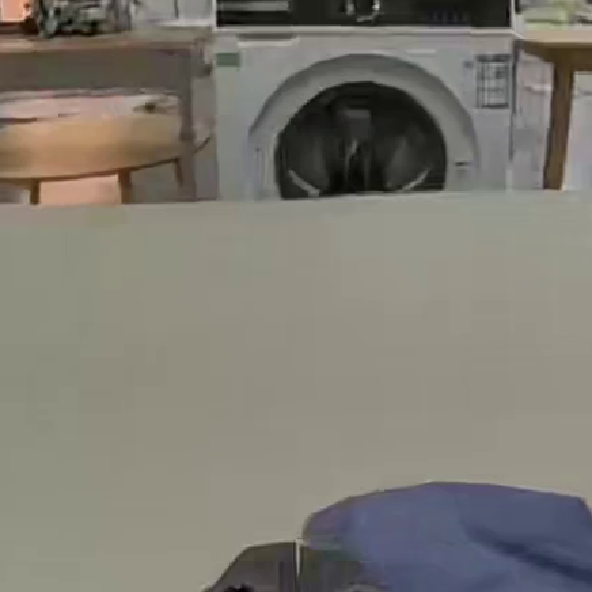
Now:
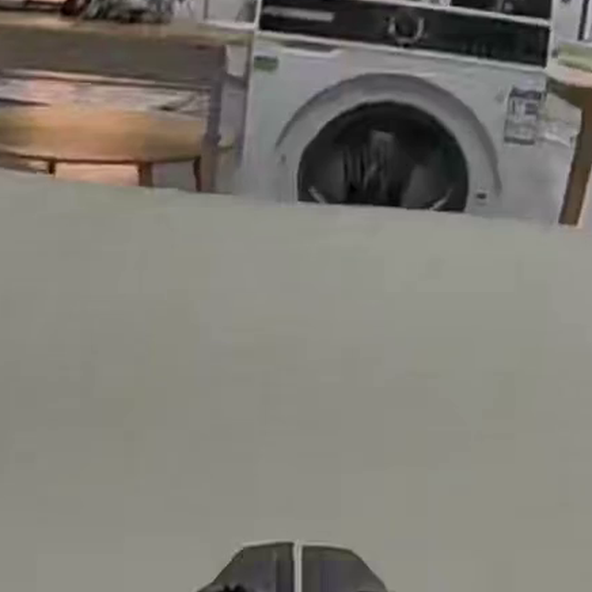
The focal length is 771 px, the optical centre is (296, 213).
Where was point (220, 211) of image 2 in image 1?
[189, 219]
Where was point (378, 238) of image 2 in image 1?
[348, 227]
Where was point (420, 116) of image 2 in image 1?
[390, 91]
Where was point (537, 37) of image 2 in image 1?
out of view
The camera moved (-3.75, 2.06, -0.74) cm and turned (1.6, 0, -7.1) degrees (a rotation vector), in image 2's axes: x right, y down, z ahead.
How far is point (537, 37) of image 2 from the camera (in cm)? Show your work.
Same point in image 1: out of view, so can't triangulate
Estimated depth ≈ 144.6 cm
